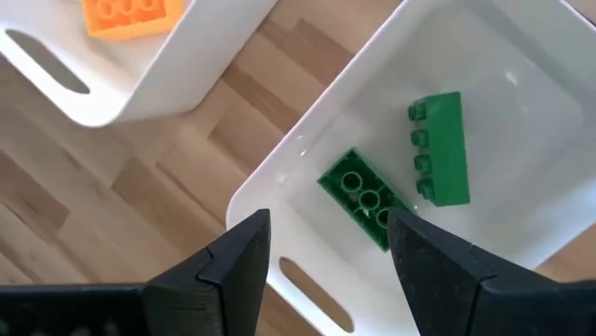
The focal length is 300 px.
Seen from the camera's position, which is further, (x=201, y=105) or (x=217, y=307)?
(x=201, y=105)

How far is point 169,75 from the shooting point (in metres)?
0.165

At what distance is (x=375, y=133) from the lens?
0.212m

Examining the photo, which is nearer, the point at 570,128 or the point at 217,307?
the point at 217,307

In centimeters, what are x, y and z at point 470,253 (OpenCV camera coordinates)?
(3.9, 2.0, 7.0)

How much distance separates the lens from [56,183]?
27.0 centimetres

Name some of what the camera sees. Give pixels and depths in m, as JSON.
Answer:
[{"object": "orange block", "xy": [128, 15], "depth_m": 0.206}]

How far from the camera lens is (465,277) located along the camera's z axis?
6.2 centimetres

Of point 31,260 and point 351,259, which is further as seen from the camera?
point 31,260

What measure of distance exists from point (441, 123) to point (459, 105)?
0.014m

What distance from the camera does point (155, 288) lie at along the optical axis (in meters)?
0.039

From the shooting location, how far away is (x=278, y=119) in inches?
8.97

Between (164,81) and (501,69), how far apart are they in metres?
0.206

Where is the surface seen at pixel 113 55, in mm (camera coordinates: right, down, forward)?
(-155, -92, 243)

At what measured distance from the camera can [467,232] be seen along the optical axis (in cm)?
21.2

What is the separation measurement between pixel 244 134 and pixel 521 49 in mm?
194

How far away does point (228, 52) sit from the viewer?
0.210 metres

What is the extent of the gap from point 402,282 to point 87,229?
0.288 meters
